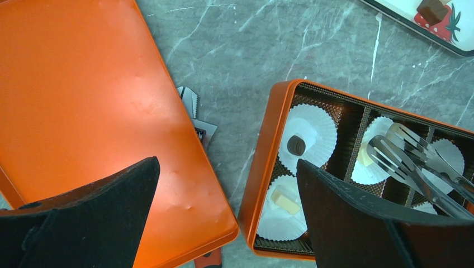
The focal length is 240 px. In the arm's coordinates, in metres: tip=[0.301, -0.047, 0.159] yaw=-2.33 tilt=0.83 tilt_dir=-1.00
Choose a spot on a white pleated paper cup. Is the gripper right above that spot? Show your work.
White pleated paper cup: pixel (310, 124)
Going straight down, the gripper lands at: (202, 140)
Gap right in the image ≈ 0.138 m
Gap up in the image ≈ 0.018 m
Image right, in the arm's axes = (cos(yaw), sin(yaw)) = (cos(-2.33), sin(-2.33)) = (-0.688, -0.725)
Image up, in the arm's axes = (-sin(yaw), cos(yaw)) = (0.725, -0.688)
Move = gap right * image right + gap up * image up = 0.138 * (-0.688, -0.725) + 0.018 * (0.725, -0.688) = (-0.082, -0.112) m
New position = tip + move = (0.301, -0.047) + (-0.082, -0.112) = (0.219, -0.159) m
Length of the move = sqrt((-0.082)^2 + (-0.112)^2) = 0.139 m
Lined up (within 0.02 m)? 0.139 >= 0.02, so no
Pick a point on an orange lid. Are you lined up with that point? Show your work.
Orange lid: pixel (94, 115)
Going straight down, the gripper lands at: (202, 140)
Gap right in the image ≈ -0.115 m
Gap up in the image ≈ 0.028 m
Image right, in the arm's axes = (cos(yaw), sin(yaw)) = (cos(-2.33), sin(-2.33)) = (-0.688, -0.725)
Image up, in the arm's axes = (-sin(yaw), cos(yaw)) = (0.725, -0.688)
Move = gap right * image right + gap up * image up = -0.115 * (-0.688, -0.725) + 0.028 * (0.725, -0.688) = (0.099, 0.064) m
New position = tip + move = (0.301, -0.047) + (0.099, 0.064) = (0.400, 0.017) m
Length of the move = sqrt(0.099^2 + 0.064^2) = 0.118 m
Lined up (within 0.02 m)? 0.118 >= 0.02, so no
